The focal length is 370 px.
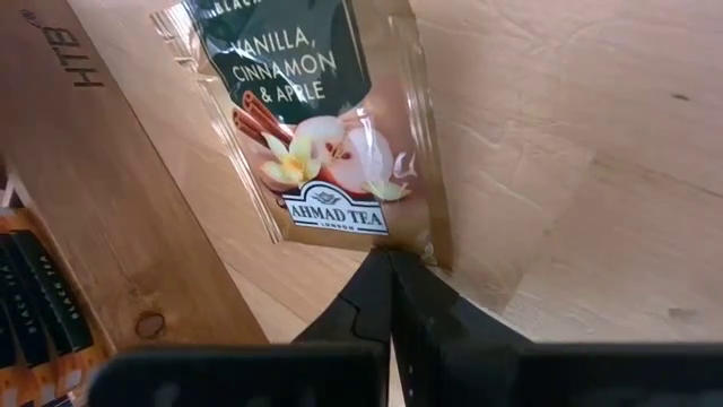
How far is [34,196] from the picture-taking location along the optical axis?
0.135 metres

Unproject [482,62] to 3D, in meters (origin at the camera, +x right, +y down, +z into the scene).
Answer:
(0.023, -0.027, 0.070)

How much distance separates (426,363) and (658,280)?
0.044 meters

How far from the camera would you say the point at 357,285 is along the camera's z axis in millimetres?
78

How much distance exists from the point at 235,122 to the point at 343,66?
0.037 m

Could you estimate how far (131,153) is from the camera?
6.04 inches

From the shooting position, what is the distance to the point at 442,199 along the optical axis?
0.084m

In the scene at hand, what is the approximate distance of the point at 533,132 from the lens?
6.9 cm

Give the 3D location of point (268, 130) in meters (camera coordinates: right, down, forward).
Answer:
(-0.024, -0.019, 0.096)

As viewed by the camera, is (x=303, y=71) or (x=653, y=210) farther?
(x=303, y=71)

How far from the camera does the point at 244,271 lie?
0.149 m

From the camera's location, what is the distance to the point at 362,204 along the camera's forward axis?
0.303ft

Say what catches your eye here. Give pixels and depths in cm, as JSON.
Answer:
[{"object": "vanilla sachet", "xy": [322, 124], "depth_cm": 8.7}]

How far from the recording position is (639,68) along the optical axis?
0.059 m

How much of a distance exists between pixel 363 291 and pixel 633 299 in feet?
0.168

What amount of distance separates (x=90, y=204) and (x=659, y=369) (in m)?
0.174

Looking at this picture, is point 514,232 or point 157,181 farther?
point 157,181

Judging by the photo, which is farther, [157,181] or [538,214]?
[157,181]
